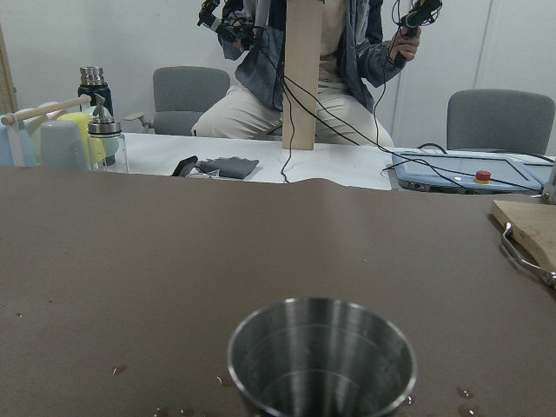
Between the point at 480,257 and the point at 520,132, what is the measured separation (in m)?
1.581

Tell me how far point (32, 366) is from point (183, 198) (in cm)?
30.0

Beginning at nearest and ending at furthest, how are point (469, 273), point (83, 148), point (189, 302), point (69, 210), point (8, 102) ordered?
1. point (189, 302)
2. point (469, 273)
3. point (69, 210)
4. point (83, 148)
5. point (8, 102)

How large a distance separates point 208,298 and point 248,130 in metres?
1.127

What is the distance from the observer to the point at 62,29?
2.302 meters

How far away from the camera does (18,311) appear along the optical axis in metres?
0.312

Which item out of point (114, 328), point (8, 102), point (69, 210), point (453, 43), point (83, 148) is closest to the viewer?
point (114, 328)

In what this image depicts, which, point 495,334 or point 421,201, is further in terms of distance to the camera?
point 421,201

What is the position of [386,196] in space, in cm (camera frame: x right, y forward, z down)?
(15.1, 56.6, -2.0)

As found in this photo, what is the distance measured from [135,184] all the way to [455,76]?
7.016 ft

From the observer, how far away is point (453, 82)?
7.327 feet

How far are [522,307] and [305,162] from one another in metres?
0.778

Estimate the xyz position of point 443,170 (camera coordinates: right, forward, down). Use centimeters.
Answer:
(38.0, 93.0, -9.2)

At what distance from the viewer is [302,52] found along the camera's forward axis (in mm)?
1086

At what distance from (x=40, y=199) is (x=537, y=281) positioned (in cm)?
57.0

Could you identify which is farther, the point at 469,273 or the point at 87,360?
the point at 469,273

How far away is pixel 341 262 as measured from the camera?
0.395 m

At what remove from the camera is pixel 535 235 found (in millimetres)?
424

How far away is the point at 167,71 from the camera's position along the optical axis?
2.224 metres

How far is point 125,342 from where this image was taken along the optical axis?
11.22 inches

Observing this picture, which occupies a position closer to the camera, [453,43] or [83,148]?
[83,148]

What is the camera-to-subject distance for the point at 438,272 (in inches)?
15.17

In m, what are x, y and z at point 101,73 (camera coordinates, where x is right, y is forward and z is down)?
(-0.407, 0.928, -0.316)
